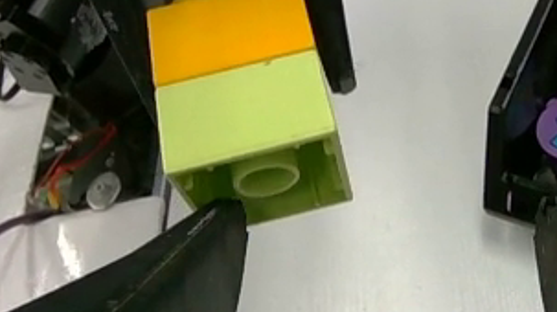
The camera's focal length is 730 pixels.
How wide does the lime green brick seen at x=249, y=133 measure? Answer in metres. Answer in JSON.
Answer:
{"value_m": 0.031}
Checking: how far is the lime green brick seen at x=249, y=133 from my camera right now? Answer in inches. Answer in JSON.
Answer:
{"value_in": 5.1}
